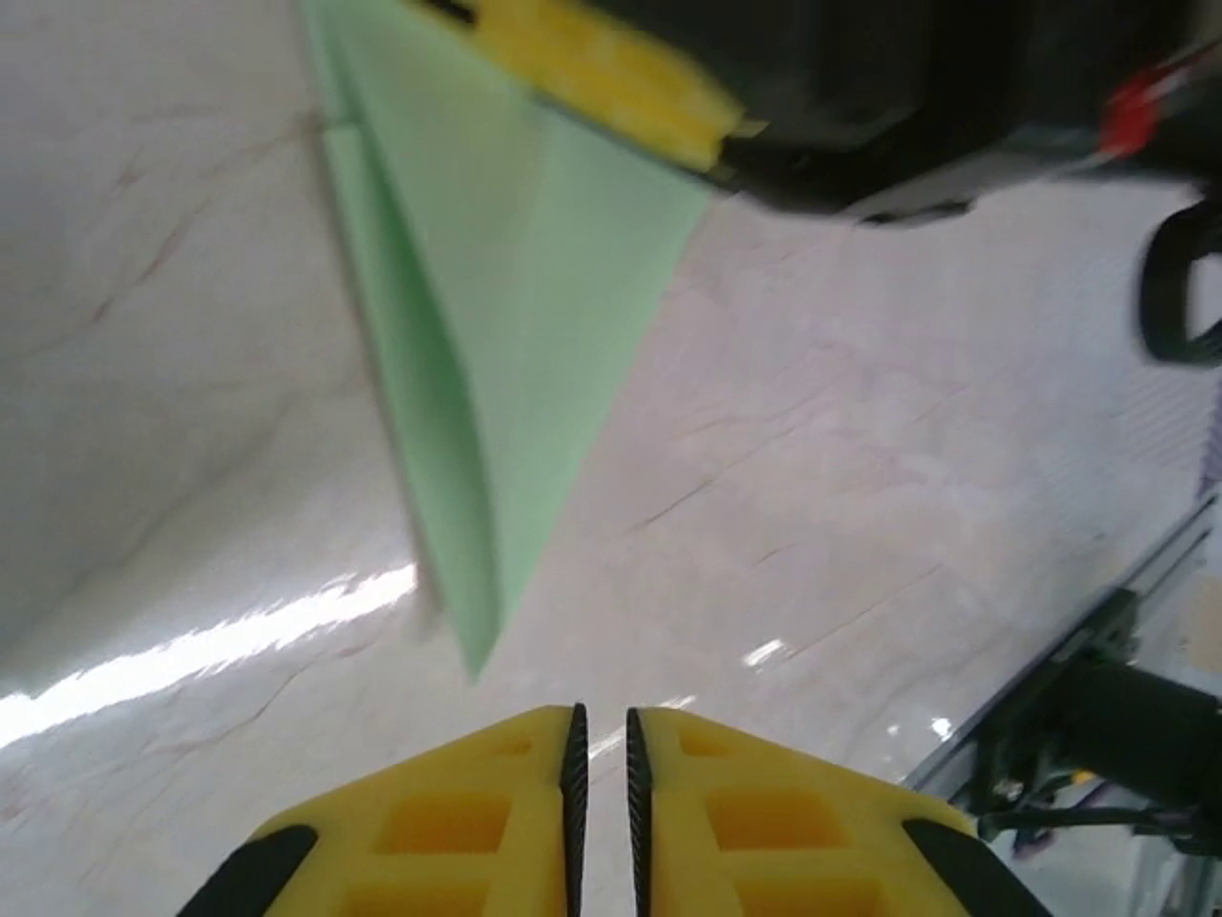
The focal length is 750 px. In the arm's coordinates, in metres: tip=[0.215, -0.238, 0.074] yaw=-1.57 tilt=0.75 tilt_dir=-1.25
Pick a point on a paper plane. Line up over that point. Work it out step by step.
Paper plane: at (512, 287)
Going straight down, the gripper lands at: (387, 599)
Error right in the image ≈ 0.028 m
Error up in the image ≈ 0.055 m
Image right, in the arm's axes = (cos(yaw), sin(yaw)) = (cos(-1.57), sin(-1.57)) = (0.001, -1.000)
Image up, in the arm's axes = (-sin(yaw), cos(yaw)) = (1.000, 0.001)
Move = error right · image right + error up · image up = 0.028 · (0.001, -1.000) + 0.055 · (1.000, 0.001) = (0.055, -0.028) m
Target = tip + move = (0.215, -0.238) + (0.055, -0.028) = (0.270, -0.266) m
Distance to move = √(0.055² + (-0.028)²) = 0.062 m
Lined up before the move (within 0.02 m)? 0.062 ≥ 0.02, so no
